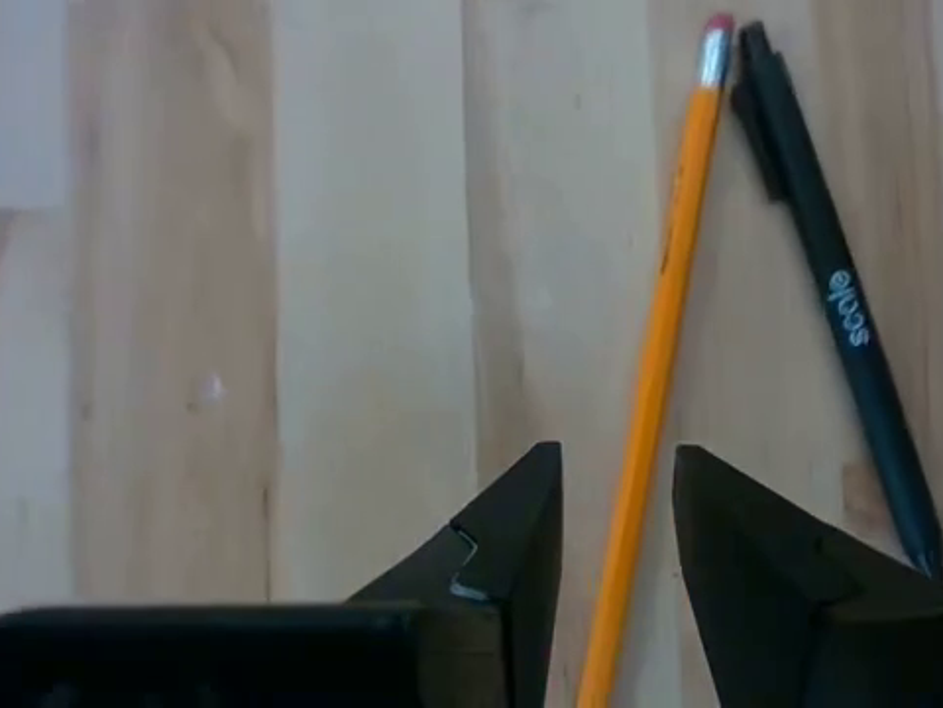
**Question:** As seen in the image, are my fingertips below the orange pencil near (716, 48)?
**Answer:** yes

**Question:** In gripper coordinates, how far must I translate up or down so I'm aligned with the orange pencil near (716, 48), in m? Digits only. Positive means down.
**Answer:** -0.074

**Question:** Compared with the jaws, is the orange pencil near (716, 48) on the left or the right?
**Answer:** right

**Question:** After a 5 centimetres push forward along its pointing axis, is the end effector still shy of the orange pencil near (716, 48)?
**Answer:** yes

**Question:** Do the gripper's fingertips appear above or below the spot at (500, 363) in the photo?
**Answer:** below

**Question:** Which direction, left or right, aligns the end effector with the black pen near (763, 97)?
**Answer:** right

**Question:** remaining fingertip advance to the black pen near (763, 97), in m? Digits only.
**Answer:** 0.070

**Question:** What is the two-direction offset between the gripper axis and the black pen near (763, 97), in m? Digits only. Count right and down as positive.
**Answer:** (0.039, -0.063)

